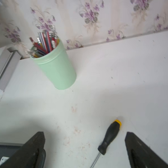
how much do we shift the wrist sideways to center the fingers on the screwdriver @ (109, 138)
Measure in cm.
6.3 to the right
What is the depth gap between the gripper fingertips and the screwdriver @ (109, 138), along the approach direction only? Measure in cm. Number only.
9.2
